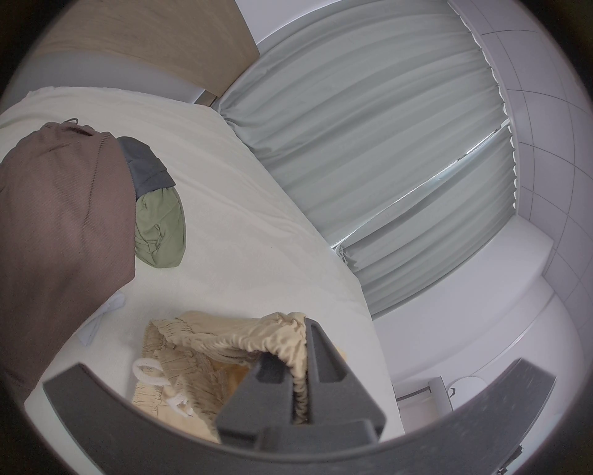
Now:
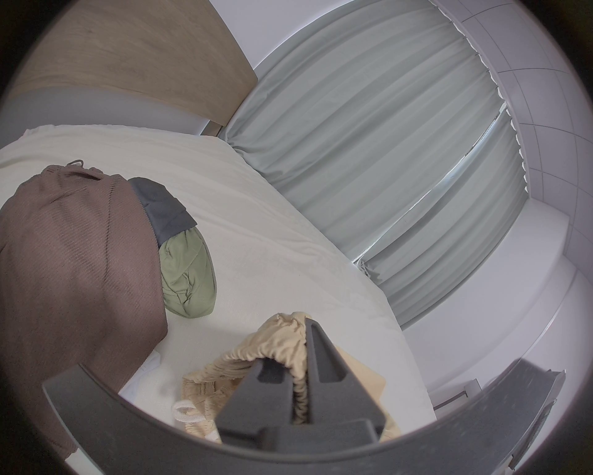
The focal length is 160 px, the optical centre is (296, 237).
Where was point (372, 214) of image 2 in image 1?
[356, 202]
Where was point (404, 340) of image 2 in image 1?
[373, 330]
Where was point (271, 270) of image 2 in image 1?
[243, 238]
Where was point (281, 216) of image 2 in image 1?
[263, 191]
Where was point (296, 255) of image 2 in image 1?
[273, 229]
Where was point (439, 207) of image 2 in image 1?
[423, 205]
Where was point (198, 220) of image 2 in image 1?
[177, 182]
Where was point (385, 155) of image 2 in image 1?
[376, 146]
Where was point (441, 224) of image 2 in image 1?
[422, 222]
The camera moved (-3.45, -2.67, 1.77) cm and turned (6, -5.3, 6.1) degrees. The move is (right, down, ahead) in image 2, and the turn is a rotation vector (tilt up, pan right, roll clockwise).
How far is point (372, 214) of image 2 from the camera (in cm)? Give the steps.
Same point in image 1: (356, 202)
Lens distortion: small
Corrected for the turn = (356, 202) rotated by (-6, 5.3, -6.1) degrees = (369, 211)
Parallax in x = 369 - 372 = -3 px, too small to triangulate
Depth ≈ 114.0 cm
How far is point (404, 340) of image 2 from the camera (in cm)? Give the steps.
Same point in image 1: (373, 330)
Lens distortion: too large to triangulate
Depth ≈ 88.2 cm
